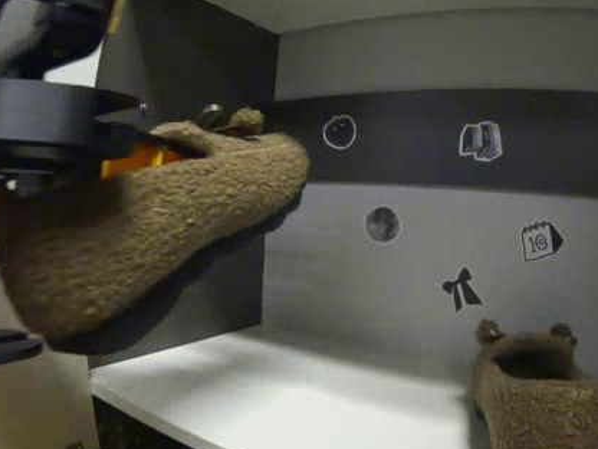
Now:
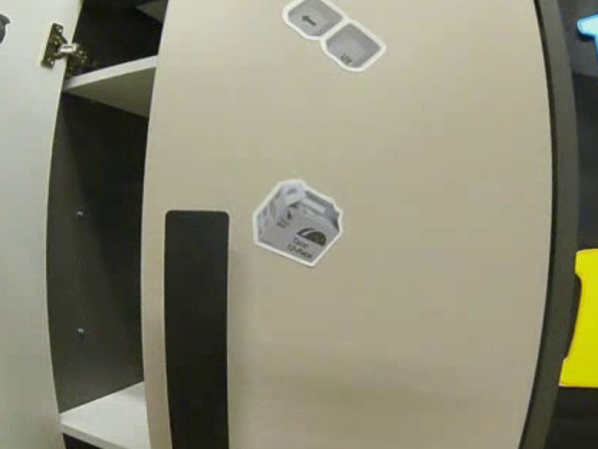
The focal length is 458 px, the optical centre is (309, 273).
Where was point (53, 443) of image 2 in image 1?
[79, 412]
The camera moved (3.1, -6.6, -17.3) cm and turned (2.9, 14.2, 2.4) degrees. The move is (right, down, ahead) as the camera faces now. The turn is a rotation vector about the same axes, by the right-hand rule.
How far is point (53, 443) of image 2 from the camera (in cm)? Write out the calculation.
Match in image 1: (79, 412)
Lens distortion: too large to triangulate
Depth by eye ≈ 46.0 cm
